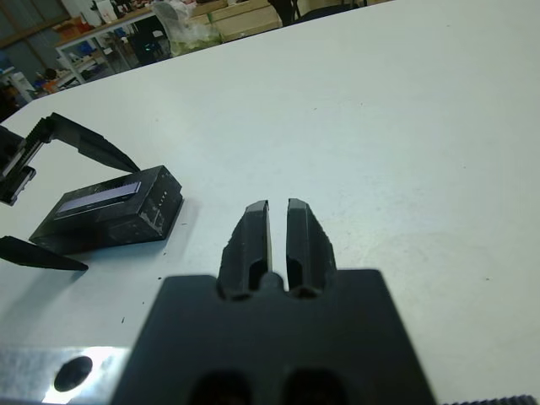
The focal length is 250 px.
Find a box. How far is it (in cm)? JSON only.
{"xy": [126, 222], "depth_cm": 18.4}
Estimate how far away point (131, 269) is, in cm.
18.5
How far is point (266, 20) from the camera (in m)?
2.229
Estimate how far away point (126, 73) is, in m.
0.625
